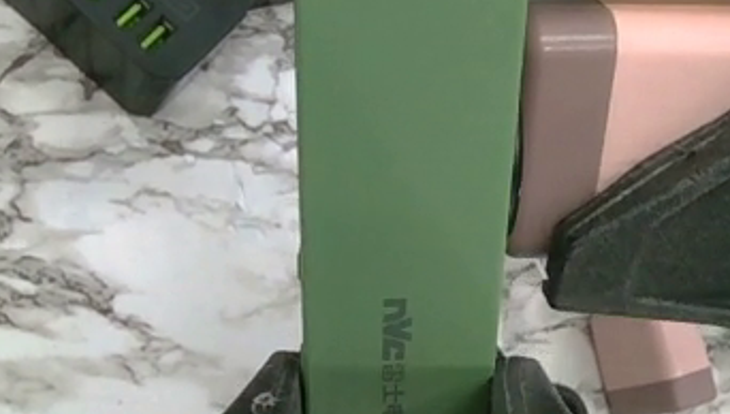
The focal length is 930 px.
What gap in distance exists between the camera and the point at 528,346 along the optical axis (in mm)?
371

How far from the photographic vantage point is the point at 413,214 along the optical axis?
125 mm

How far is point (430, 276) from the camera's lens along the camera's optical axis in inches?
5.01

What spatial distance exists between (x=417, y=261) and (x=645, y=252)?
4.2cm

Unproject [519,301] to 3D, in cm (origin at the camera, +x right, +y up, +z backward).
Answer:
(6.4, -3.9, -37.5)

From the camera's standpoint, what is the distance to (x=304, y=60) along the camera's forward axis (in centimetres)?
11.7

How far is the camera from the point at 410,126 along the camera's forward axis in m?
0.121

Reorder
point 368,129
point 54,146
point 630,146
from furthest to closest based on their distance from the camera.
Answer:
point 54,146
point 630,146
point 368,129

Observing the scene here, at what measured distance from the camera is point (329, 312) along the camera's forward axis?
12.8 centimetres

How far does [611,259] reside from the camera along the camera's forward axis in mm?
143

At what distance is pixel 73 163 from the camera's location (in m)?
0.309

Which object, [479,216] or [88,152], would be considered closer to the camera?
[479,216]

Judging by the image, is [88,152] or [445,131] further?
[88,152]

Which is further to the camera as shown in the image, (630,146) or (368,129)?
(630,146)

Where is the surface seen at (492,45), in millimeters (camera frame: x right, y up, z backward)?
(17, 20, -118)

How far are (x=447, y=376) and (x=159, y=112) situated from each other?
0.217 meters

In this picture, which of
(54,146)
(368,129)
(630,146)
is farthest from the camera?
(54,146)

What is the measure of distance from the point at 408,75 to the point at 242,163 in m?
0.222

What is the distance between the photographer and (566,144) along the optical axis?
0.142 m

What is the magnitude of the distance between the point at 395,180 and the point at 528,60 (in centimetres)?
3.1

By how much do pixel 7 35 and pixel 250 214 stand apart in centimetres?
9.6

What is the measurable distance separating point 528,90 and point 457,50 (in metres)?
0.024

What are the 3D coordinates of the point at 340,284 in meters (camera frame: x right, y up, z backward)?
(-0.003, -0.011, -0.127)
